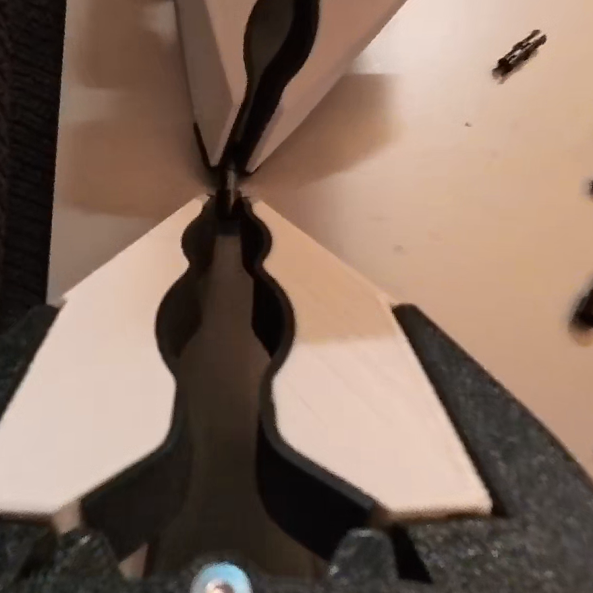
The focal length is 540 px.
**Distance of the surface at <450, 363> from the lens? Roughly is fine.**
Depth: 9 cm.

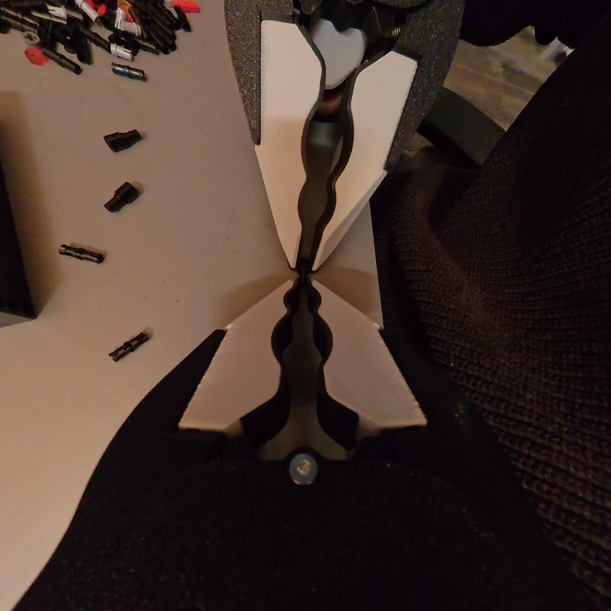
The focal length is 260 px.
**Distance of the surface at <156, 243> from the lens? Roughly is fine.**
Depth: 14 cm.

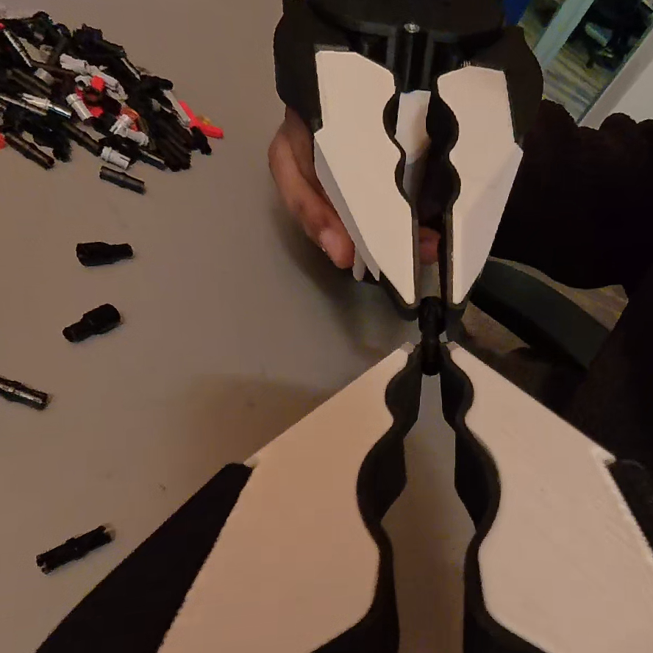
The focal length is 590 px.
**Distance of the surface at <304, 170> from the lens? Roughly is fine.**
Depth: 24 cm.

